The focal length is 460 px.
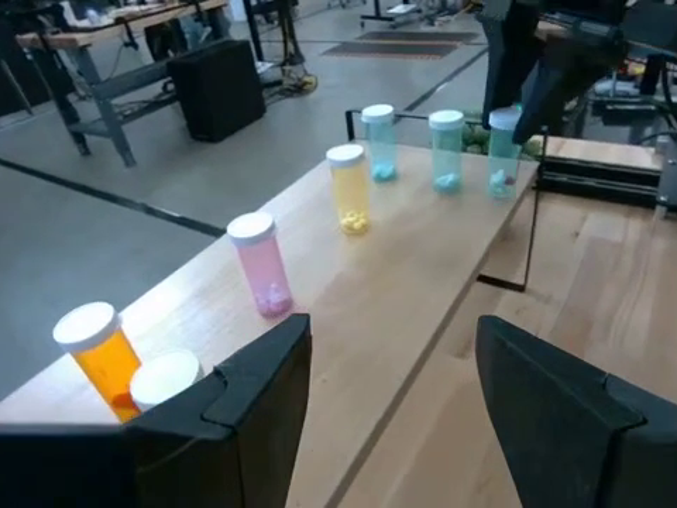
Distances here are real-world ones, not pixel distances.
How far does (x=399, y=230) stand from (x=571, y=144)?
1.741 feet

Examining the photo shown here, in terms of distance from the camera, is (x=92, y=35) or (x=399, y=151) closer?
(x=399, y=151)

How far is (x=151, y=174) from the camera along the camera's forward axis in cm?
306.3

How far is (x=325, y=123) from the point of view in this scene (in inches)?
131.75

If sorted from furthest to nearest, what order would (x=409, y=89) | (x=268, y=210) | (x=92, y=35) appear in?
(x=409, y=89) → (x=92, y=35) → (x=268, y=210)

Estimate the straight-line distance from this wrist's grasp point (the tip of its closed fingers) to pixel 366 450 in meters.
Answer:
0.12

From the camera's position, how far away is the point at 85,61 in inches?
117.31

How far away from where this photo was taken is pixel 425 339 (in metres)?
0.25

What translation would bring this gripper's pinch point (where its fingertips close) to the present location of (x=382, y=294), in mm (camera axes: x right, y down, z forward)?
(12, 5, 177)

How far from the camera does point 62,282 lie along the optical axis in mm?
2161

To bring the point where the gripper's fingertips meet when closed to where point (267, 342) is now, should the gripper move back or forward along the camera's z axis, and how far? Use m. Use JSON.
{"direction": "back", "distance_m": 0.021}

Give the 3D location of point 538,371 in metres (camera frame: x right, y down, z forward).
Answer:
(0.034, 0.020, 0.076)

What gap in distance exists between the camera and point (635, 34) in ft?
0.94

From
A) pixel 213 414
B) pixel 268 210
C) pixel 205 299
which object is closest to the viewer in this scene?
pixel 213 414

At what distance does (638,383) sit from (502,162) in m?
0.22

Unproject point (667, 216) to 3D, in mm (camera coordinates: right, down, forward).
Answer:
(408, -46, 542)

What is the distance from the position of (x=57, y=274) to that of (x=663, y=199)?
2.43 m

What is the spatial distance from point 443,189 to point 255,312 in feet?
0.61

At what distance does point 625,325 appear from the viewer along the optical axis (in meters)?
0.42

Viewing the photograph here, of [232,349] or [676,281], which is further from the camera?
[676,281]

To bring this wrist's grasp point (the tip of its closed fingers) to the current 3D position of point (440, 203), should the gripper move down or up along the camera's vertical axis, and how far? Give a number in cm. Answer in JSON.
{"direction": "up", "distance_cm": 6.0}

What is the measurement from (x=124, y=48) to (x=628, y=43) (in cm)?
389.0

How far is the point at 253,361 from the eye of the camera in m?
0.08

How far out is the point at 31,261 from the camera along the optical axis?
2.36 metres

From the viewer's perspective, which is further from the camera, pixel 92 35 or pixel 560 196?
pixel 92 35

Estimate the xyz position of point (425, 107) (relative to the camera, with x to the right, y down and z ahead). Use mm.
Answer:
(631, -1058, 3289)

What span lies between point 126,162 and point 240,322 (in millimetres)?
3310
